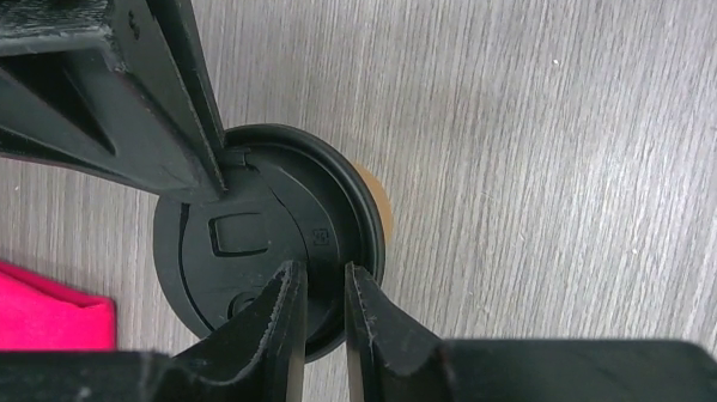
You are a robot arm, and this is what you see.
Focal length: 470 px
- my fingertips and the red cloth located at (5, 306): how far apart (cm)? Leave out the unit.
= 27.1
